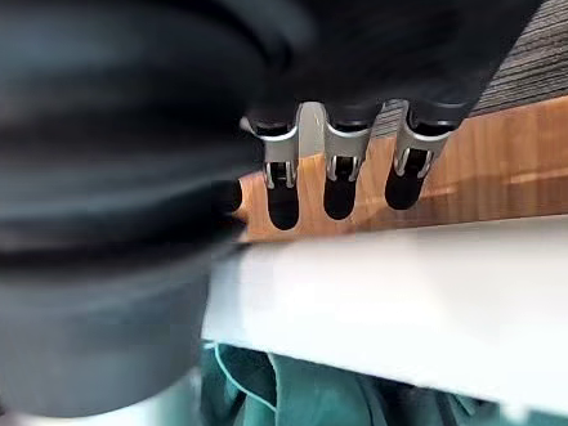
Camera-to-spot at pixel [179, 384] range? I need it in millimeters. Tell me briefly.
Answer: Around 90 mm.
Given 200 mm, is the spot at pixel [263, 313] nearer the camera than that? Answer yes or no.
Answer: yes
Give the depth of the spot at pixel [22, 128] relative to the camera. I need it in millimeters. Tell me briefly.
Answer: Depth: 50 mm.
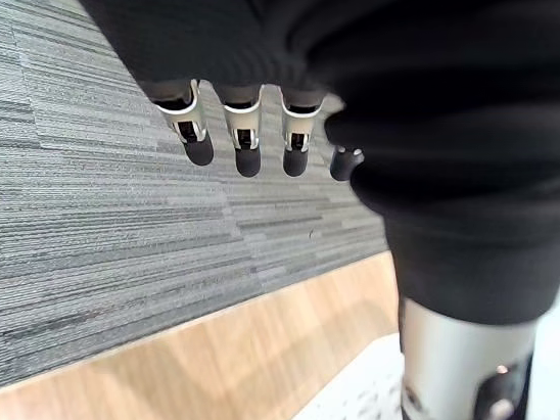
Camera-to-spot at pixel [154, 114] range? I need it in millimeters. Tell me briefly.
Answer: Around 732 mm.
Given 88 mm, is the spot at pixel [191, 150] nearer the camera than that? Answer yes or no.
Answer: no
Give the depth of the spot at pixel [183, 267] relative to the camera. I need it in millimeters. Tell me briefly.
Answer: Depth: 592 mm.
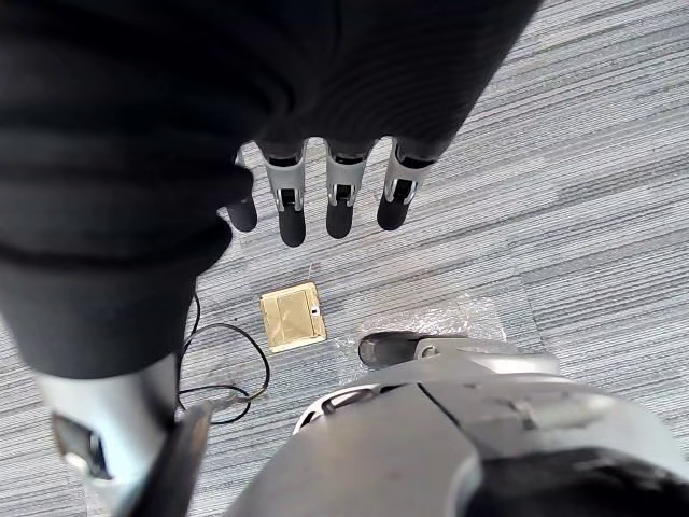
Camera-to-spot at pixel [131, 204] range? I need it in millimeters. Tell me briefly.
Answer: Around 46 mm.
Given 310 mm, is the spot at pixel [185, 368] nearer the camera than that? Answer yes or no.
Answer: no
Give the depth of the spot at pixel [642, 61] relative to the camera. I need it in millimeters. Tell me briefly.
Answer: Depth: 575 mm.
